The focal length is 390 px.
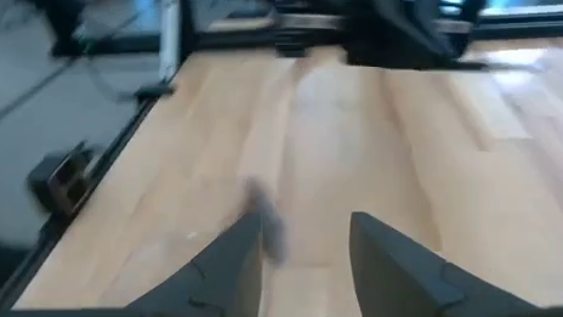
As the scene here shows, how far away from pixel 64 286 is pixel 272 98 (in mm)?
345

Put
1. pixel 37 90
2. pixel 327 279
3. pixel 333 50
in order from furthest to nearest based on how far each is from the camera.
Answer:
pixel 37 90, pixel 333 50, pixel 327 279

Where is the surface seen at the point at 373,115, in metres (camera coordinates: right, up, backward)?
(0.114, 0.053, -0.496)

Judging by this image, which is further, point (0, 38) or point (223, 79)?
point (0, 38)

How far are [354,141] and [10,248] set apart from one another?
51.1cm

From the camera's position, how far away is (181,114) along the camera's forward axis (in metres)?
0.54

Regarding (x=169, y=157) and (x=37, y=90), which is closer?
(x=169, y=157)

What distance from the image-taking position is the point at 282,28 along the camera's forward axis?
29.9 cm

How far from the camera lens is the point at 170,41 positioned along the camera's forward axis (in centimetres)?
65.4

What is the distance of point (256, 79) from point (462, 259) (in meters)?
0.41

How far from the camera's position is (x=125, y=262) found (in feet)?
1.07

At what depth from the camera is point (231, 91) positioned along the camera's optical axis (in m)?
0.58

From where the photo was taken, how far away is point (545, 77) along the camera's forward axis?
1.799 feet

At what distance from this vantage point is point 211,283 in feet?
0.21

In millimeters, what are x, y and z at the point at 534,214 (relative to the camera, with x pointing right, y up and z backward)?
(218, -48, -342)

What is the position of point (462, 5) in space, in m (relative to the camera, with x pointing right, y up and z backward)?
(0.152, 0.128, -0.334)

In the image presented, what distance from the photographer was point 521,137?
0.44 meters

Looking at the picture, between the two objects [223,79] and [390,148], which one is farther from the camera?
[223,79]

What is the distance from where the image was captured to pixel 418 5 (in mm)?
296

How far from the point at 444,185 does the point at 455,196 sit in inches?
0.68

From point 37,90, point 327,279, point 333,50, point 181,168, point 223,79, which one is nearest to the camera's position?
point 327,279

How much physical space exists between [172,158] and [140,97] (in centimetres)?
18.8

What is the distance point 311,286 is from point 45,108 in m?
2.70
